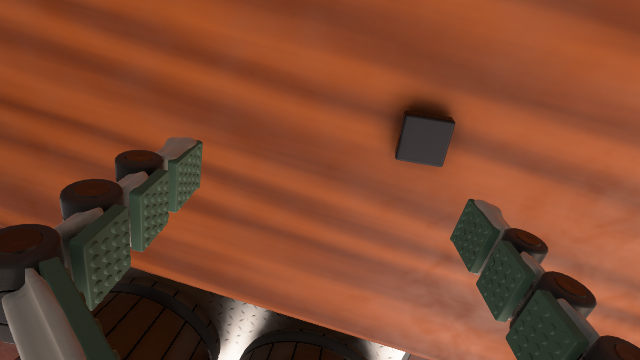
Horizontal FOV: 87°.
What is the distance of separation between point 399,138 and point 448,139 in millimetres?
32

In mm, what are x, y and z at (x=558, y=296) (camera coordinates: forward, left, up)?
(98, -69, -34)

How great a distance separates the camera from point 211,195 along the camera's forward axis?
29.7 cm

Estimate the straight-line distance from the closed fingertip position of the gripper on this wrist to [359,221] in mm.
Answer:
140

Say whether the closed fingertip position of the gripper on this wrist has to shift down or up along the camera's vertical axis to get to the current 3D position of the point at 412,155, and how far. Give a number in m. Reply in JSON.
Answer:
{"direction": "up", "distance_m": 0.022}

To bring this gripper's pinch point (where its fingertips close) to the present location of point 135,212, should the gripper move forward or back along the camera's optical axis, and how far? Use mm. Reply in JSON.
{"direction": "back", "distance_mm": 48}

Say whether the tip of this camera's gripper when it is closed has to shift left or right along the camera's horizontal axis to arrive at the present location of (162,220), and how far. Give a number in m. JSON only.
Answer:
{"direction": "left", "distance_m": 0.061}

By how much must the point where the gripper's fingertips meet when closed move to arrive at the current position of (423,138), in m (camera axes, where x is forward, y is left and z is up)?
(0.082, -0.065, 0.034)

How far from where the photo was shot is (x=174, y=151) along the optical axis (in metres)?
0.125

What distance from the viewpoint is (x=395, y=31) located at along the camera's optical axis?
0.721ft

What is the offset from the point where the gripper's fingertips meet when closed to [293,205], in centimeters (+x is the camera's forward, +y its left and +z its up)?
(13.8, 2.8, -1.7)

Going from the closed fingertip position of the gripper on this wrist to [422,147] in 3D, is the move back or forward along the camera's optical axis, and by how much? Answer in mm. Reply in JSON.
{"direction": "forward", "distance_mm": 85}

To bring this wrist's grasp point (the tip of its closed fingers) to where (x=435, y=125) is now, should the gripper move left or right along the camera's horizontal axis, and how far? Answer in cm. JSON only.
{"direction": "right", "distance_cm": 7.2}

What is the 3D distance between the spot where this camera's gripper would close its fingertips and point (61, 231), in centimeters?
9.7

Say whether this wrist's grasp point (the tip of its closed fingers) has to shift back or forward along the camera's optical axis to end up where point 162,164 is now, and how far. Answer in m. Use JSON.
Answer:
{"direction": "back", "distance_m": 0.032}

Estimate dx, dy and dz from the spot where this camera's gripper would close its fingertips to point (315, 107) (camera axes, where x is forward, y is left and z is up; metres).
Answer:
(0.100, 0.009, 0.059)

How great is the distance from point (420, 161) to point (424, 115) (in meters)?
0.032

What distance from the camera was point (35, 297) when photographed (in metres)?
0.065

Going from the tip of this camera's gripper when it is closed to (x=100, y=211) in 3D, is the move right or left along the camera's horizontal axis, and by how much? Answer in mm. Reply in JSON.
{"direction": "left", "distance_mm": 63}
